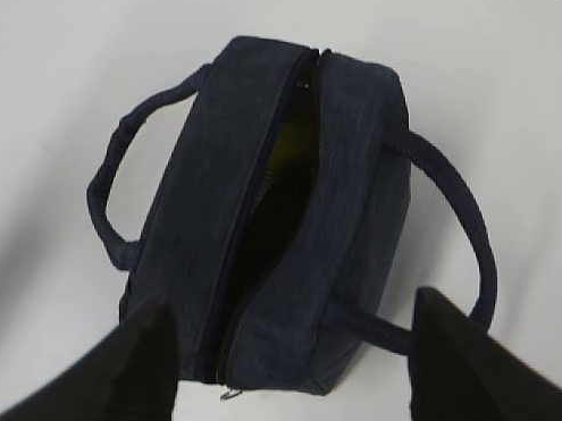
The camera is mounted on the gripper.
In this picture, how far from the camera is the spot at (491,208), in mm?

~468 millimetres

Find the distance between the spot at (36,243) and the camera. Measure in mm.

~547 millimetres

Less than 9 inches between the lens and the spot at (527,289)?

No

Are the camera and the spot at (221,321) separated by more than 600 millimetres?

No

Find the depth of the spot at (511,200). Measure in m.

~0.466 metres

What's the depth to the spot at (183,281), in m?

~0.295 metres

